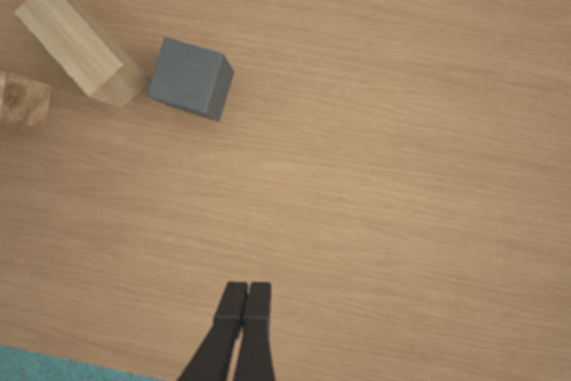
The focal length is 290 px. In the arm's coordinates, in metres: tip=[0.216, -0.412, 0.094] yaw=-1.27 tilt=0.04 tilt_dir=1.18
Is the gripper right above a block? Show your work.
Block: pixel (191, 79)
Where the gripper would land: (265, 234)
Gap right in the image ≈ -0.040 m
Gap up in the image ≈ 0.096 m
Image right, in the arm's axes = (cos(yaw), sin(yaw)) = (cos(-1.27), sin(-1.27)) = (0.296, -0.955)
Image up, in the arm's axes = (-sin(yaw), cos(yaw)) = (0.955, 0.296)
Move = gap right × image right + gap up × image up = -0.040 × (0.296, -0.955) + 0.096 × (0.955, 0.296) = (0.080, 0.067) m
New position = tip + move = (0.216, -0.412) + (0.080, 0.067) = (0.296, -0.345) m
Distance to move = √(0.080² + 0.067²) = 0.104 m
Lined up (within 0.02 m)? 0.104 ≥ 0.02, so no
